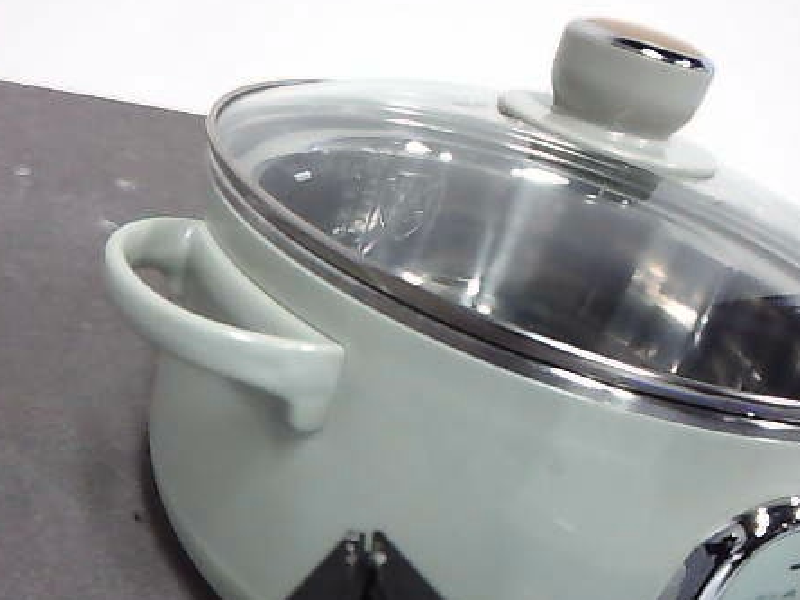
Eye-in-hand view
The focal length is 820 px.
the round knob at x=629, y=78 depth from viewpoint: 23.1cm.
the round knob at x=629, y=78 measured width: 4.4cm.
